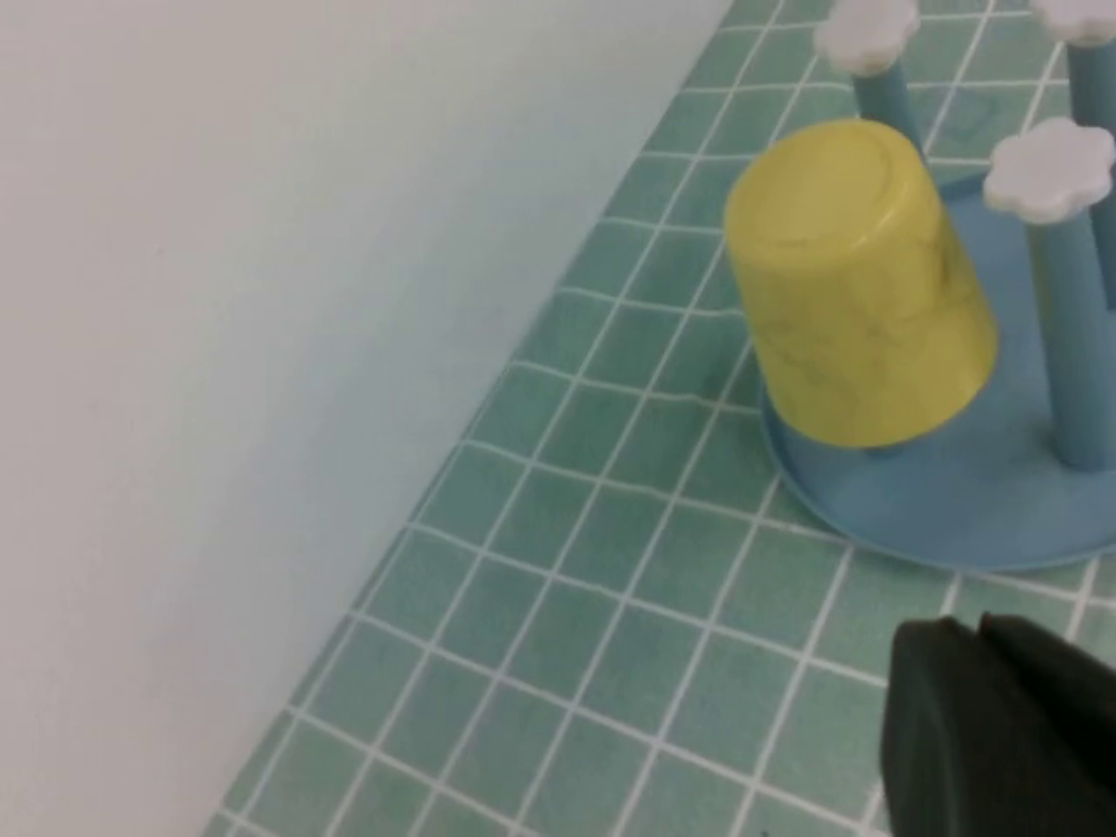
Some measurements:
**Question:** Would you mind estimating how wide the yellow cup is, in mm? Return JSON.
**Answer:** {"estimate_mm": 64}

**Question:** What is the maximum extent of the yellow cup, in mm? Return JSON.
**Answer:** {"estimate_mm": 100}

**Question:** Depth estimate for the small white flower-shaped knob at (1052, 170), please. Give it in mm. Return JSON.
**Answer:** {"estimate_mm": 269}

